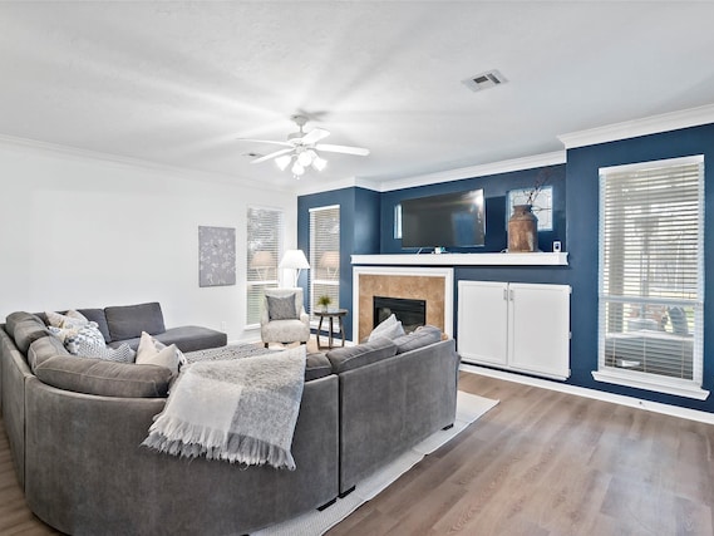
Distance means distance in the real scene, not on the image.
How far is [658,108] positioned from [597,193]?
0.86 meters

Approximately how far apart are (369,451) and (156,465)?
1199mm

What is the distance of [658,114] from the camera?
3505 millimetres

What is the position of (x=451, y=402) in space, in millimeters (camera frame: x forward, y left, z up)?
(3162, -749, -1078)

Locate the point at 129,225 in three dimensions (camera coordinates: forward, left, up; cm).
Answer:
(474, 284, 53)

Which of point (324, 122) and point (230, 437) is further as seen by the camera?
point (324, 122)

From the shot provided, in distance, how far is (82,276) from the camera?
4.33 m

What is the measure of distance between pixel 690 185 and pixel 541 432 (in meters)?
2.52

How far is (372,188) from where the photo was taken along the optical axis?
6251 mm

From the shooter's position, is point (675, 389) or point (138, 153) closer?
point (675, 389)

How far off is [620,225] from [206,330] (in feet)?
15.3

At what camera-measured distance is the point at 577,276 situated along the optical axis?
410 cm

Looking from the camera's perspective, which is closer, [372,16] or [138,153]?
[372,16]

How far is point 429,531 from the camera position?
198cm

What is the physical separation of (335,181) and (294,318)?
2.23 m

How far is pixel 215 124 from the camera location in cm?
357

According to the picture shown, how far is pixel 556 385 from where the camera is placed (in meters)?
4.26

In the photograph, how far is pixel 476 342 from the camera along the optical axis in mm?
4848

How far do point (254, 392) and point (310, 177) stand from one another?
4.57 metres

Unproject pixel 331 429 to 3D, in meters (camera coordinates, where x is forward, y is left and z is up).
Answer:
(2.11, 0.14, -0.88)

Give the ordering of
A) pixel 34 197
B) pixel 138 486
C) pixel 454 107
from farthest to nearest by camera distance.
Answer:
pixel 34 197
pixel 454 107
pixel 138 486

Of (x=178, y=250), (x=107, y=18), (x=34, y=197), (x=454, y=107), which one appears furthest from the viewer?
(x=178, y=250)

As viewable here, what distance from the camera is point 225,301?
577 centimetres
